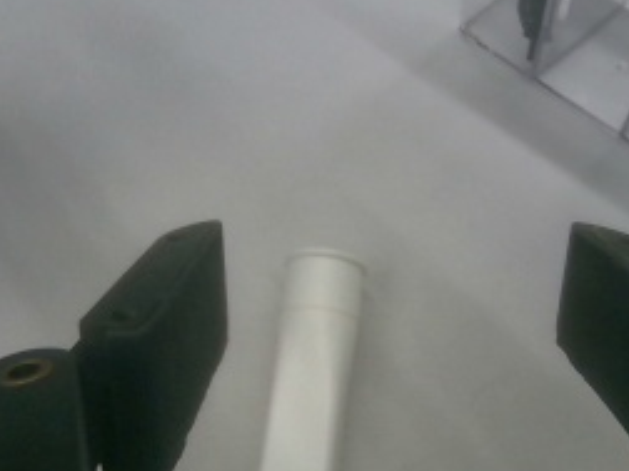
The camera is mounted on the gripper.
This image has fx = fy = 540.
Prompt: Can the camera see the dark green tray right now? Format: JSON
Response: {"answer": false}

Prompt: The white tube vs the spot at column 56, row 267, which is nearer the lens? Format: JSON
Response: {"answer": "white tube"}

